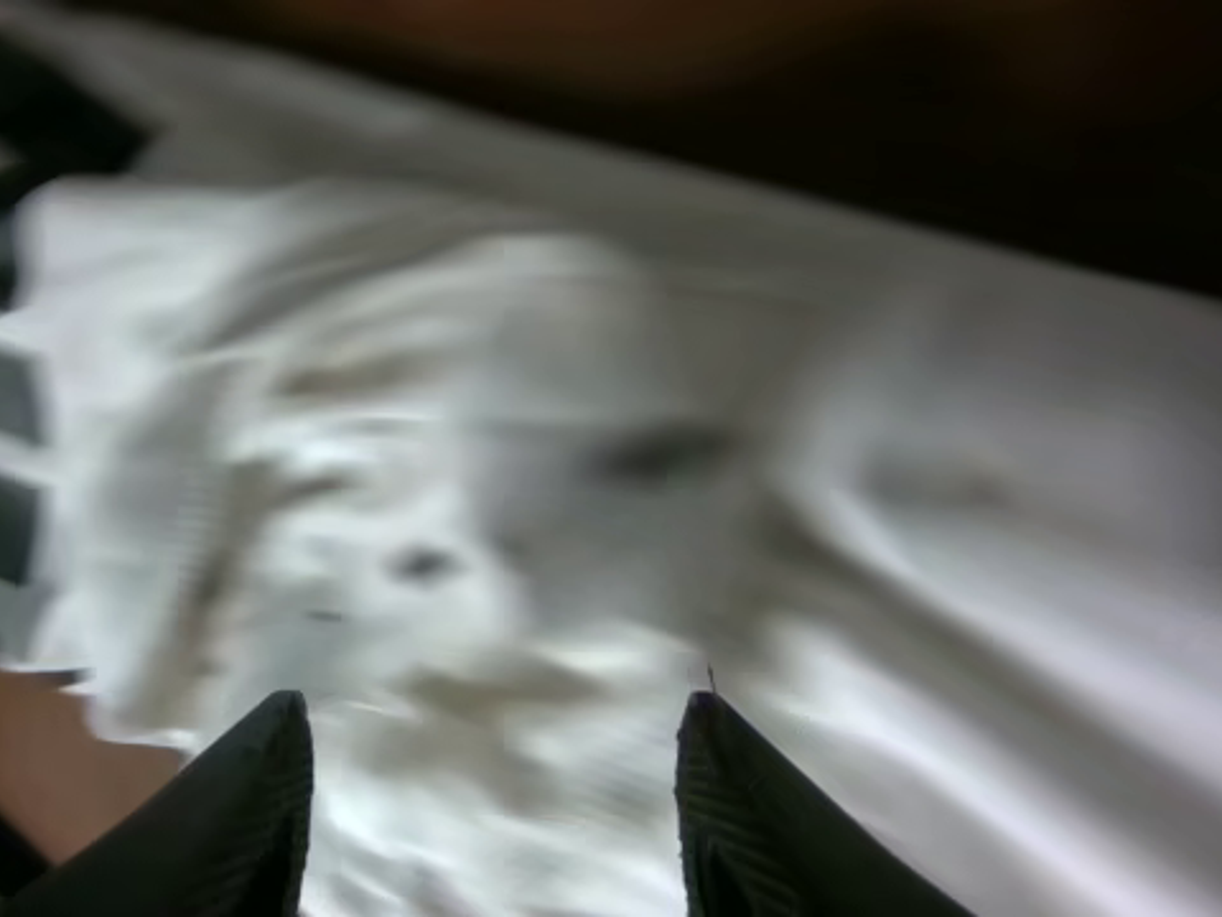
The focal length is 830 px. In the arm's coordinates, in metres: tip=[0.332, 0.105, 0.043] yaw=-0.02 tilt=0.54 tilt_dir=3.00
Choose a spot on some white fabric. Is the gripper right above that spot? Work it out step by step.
White fabric: pixel (966, 551)
Going straight down, the gripper lands at: (645, 586)
Gap right in the picture ≈ 0.043 m
Gap up in the picture ≈ 0.015 m
Picture right, in the arm's axes = (cos(yaw), sin(yaw)) = (cos(-0.02), sin(-0.02)) = (1.000, -0.020)
Picture up, in the arm's axes = (-sin(yaw), cos(yaw)) = (0.020, 1.000)
Move = gap right × picture right + gap up × picture up = 0.043 × (1.000, -0.020) + 0.015 × (0.020, 1.000) = (0.043, 0.014) m
Goal = tip + move = (0.332, 0.105) + (0.043, 0.014) = (0.375, 0.119) m
Distance to move = √(0.043² + 0.014²) = 0.045 m
Lined up (within 0.02 m)? 0.045 ≥ 0.02, so no
